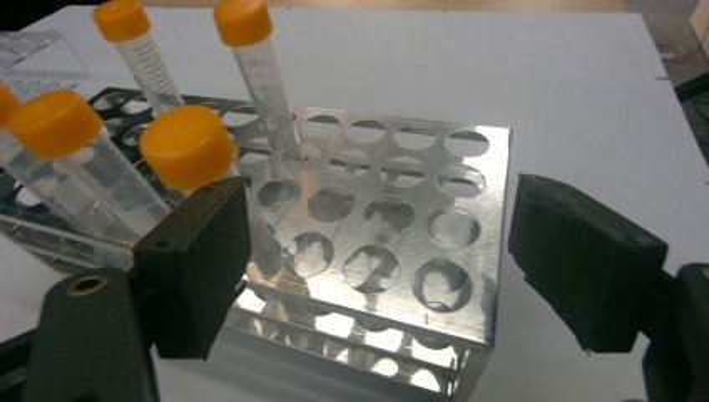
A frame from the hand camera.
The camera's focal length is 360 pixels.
lens-to-silver rack located at (467, 243) distance (cm): 13
